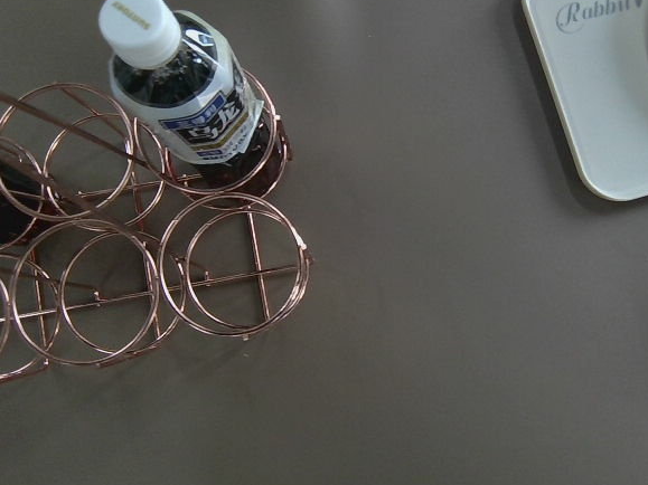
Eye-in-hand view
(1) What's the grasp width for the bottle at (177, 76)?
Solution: approximately 5.8cm
